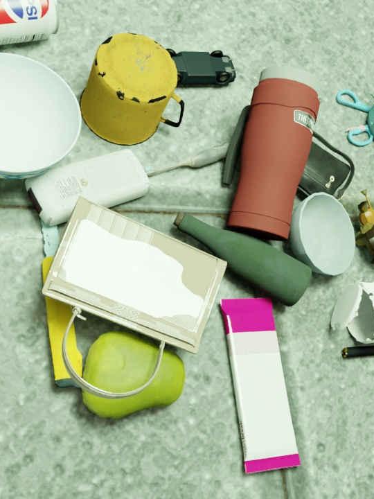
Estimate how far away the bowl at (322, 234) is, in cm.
81.1
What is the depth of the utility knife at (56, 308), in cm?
67.8
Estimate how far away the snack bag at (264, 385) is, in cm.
72.9
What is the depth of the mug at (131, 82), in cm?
76.3
